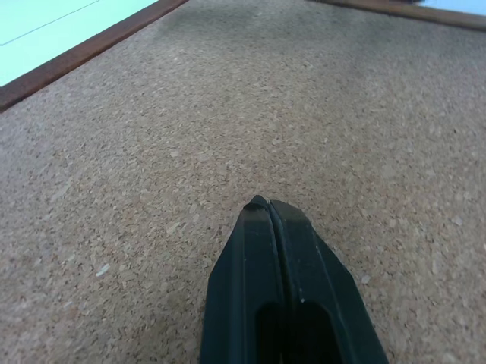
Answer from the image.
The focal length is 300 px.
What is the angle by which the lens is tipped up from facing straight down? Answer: 39 degrees
